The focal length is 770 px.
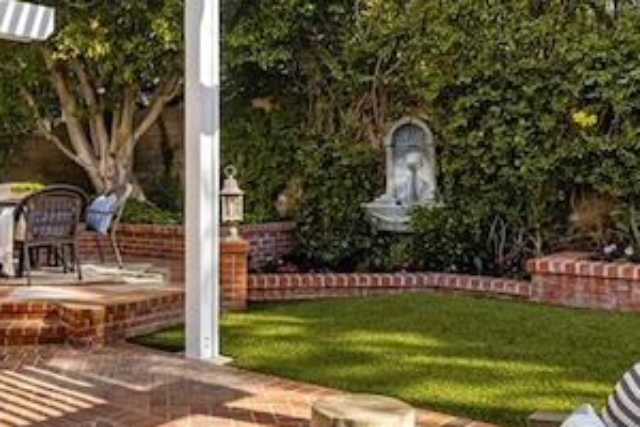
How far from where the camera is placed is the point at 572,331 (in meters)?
6.22

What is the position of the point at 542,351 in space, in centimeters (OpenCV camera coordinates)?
(160, 99, 559)

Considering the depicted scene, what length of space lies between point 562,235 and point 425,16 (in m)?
3.04

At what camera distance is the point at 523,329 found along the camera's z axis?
628cm

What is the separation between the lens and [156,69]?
33.4 feet

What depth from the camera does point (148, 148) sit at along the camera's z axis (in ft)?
40.9

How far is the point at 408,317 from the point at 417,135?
140 inches

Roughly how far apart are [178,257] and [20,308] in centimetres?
332

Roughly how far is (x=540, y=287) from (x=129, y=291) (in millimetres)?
3985

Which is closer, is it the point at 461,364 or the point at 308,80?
the point at 461,364

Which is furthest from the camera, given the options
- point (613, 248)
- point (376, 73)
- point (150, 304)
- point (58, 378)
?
point (376, 73)

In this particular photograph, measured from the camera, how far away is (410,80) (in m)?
9.45

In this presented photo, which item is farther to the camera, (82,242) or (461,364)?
(82,242)

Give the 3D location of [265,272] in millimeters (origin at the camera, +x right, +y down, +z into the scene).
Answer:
(-645, 690, 8990)

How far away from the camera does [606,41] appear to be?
26.5ft

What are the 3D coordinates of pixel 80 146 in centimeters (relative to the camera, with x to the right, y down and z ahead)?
(-354, -99, 1119)

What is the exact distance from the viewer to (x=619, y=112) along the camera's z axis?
26.3ft

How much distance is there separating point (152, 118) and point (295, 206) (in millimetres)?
2423

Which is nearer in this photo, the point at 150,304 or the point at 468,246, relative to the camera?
the point at 150,304

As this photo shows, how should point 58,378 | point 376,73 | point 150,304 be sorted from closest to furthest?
point 58,378
point 150,304
point 376,73

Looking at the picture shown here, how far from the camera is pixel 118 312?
6.22 meters

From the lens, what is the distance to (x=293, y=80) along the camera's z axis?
10535mm

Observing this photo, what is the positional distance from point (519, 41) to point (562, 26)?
0.46 meters
